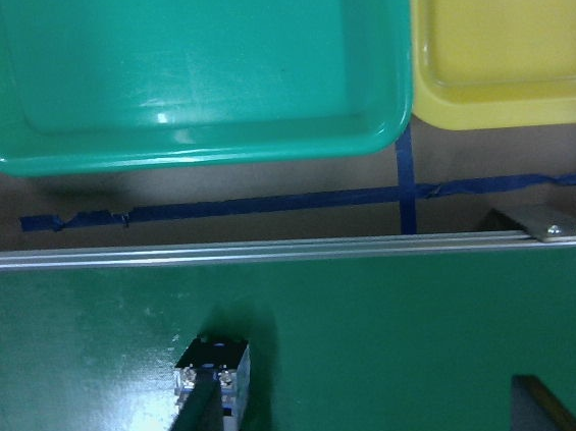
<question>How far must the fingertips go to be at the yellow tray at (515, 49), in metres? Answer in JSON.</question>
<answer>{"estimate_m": 0.213}</answer>
